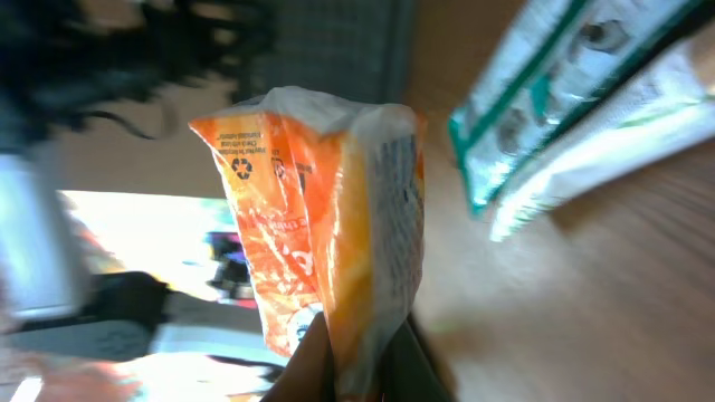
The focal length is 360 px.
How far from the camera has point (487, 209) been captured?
0.390 m

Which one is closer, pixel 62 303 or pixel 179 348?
pixel 62 303

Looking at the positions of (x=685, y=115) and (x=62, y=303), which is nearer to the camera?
(x=685, y=115)

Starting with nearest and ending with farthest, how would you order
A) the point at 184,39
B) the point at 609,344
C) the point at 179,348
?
the point at 609,344 < the point at 184,39 < the point at 179,348

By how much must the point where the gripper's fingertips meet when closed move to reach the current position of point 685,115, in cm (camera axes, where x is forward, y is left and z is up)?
(8.1, -16.2, 7.6)

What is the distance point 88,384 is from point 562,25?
10.345ft

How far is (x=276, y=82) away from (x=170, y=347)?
0.386 m

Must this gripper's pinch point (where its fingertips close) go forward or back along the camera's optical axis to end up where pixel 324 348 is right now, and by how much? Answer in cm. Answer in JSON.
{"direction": "back", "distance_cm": 2.2}

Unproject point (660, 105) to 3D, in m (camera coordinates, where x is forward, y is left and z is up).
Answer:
(0.184, -0.157, 0.048)

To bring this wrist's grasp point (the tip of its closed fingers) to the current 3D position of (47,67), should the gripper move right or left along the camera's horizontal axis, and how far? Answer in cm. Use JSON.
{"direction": "left", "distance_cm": 25.4}

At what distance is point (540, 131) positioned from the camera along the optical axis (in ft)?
0.973

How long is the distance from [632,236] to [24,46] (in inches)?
18.74

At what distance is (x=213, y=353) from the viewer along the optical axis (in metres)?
0.451

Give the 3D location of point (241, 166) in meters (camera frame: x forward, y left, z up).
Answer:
(0.113, 0.035, 0.010)

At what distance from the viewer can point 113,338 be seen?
15.53 inches

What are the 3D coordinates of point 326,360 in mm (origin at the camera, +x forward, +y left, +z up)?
(69, 5, -31)

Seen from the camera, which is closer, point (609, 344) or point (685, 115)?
point (685, 115)

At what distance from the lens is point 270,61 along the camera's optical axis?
53.2 cm

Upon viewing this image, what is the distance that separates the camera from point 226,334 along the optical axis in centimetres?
44.4

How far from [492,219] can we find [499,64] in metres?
0.160

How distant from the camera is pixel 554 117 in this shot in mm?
282

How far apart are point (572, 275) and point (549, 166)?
0.313 ft

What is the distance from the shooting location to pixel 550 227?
1.026 ft

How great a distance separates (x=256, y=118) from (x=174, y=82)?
0.879 feet

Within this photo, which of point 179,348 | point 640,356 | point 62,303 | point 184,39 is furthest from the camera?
point 179,348

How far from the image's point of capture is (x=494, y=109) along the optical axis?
0.365m

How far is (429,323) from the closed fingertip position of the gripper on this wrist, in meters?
0.457
